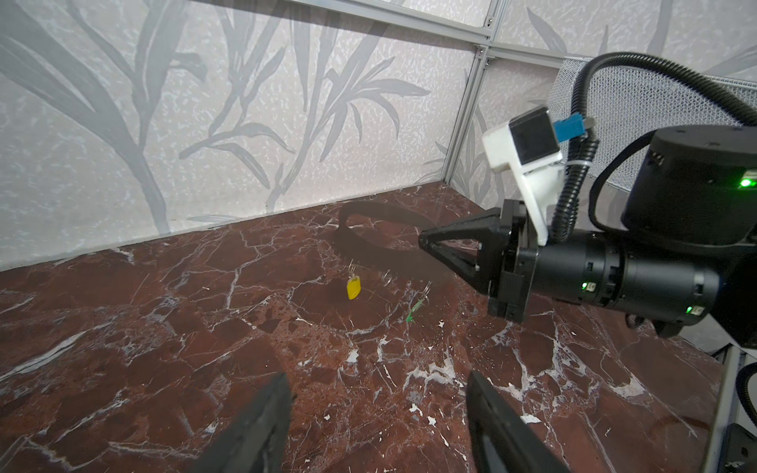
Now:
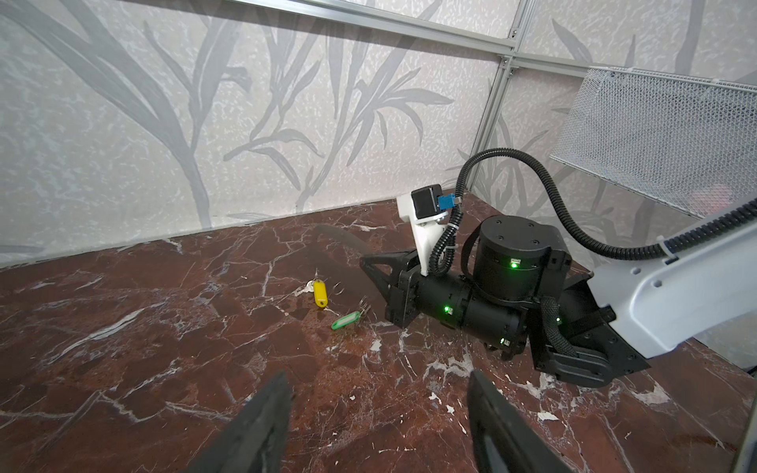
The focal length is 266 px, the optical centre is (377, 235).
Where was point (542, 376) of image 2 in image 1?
[523, 377]
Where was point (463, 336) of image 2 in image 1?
[444, 339]
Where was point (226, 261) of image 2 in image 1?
[185, 271]
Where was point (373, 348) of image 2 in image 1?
[349, 359]
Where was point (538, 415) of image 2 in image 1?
[522, 419]
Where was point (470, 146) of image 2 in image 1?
[448, 139]
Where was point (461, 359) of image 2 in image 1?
[442, 365]
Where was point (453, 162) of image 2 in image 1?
[431, 156]
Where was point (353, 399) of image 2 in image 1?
[327, 418]
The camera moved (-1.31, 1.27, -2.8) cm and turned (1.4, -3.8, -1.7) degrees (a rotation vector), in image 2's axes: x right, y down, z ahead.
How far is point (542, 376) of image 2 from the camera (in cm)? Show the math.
In image 1: (523, 377)
Lens distortion: small, but non-square pixels can throw off triangulation
Estimated depth ≈ 40.0 cm
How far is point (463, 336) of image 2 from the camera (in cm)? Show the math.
In image 1: (444, 339)
Lens distortion: small
Corrected for the turn = (444, 339) rotated by (-1.4, 3.8, 1.7) degrees = (461, 351)
Shift in y = 351 - 336 = 15 px
Pixels from centre = 351 - 235 = 116 px
Depth = (focal length * move down - pixels from centre * move ahead) / shift = (266 * 1.27 - 116 * (-2.8)) / 15 = (337.82 - (-324.8)) / 15 = 662.62 / 15 = 44.2 cm
